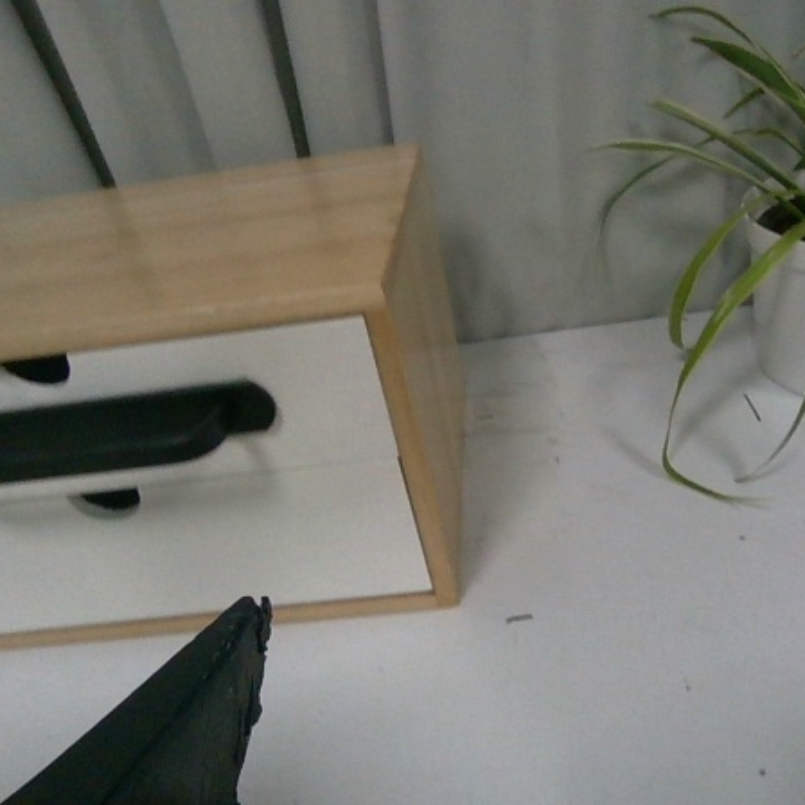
[request] How much space is there between your fingertips and the handle at (76, 437)? (in metres)
[reply] 0.295 m
